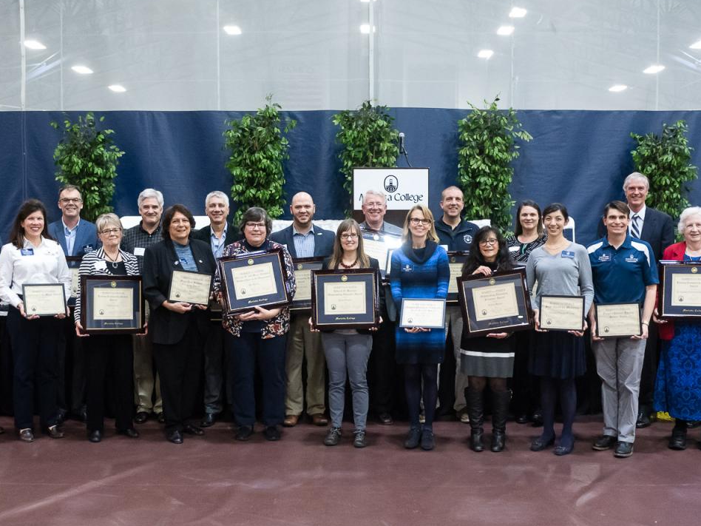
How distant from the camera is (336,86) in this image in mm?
7563

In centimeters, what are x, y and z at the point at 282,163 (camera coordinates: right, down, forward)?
(-73, -106, 727)

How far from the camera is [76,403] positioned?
189 inches

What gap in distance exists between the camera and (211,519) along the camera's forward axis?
120 inches

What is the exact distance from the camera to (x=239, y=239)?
455 centimetres

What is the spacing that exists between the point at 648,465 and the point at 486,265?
4.68 feet

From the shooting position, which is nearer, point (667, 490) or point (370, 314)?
point (667, 490)

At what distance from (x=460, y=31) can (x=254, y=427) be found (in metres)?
5.11

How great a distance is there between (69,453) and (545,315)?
292 centimetres

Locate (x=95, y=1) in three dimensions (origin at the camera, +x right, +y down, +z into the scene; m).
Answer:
(-2.81, -2.87, 7.50)

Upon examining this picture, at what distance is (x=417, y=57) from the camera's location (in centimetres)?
756

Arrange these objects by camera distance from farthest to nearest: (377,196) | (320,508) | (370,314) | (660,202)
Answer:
(660,202), (377,196), (370,314), (320,508)

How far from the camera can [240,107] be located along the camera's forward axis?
7544mm

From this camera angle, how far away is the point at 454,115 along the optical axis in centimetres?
742

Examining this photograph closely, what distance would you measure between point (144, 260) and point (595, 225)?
5097 mm

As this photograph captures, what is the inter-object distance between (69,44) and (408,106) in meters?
3.79

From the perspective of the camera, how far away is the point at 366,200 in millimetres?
4845

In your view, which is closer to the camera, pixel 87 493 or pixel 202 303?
pixel 87 493

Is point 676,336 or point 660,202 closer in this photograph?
point 676,336

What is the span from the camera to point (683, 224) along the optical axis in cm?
416

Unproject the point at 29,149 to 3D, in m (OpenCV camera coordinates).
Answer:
(-3.44, -1.22, 7.29)

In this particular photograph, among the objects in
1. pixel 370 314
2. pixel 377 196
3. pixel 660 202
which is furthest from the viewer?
pixel 660 202

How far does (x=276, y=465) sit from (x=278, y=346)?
805mm
